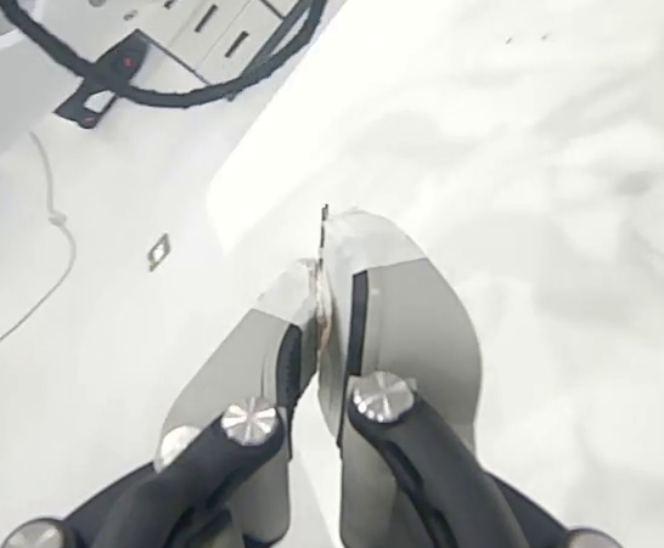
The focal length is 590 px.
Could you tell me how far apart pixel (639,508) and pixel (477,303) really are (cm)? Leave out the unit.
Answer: 10.7
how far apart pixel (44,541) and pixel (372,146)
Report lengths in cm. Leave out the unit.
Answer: 34.1
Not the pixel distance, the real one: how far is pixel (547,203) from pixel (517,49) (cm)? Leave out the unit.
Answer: 10.7
